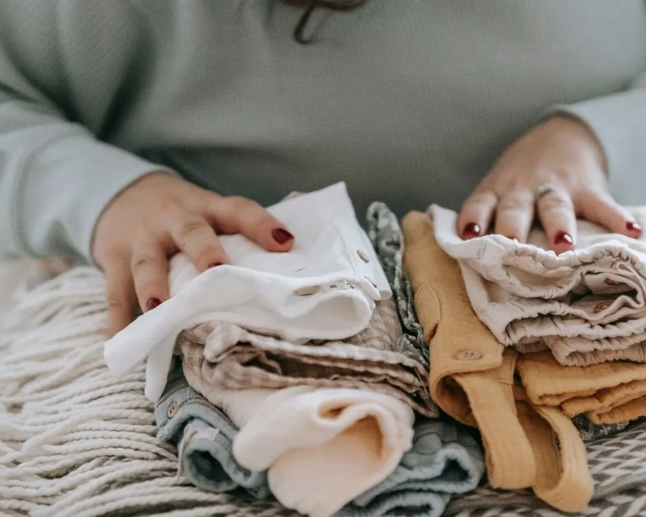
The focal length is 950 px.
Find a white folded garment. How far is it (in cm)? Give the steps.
Position in the image: (267, 287)
Endpoints: (104, 355), (369, 245)
Apparent size = sqrt((369 - 104)^2 + (355 - 245)^2) = 287 px
Physical size ≈ 16.0 cm
Distance from the camera = focal length * physical size / apparent size = 950 * 16.0 / 287 = 53.0 cm
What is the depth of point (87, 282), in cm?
65.5
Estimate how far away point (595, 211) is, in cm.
60.3
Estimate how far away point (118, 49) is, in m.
0.688
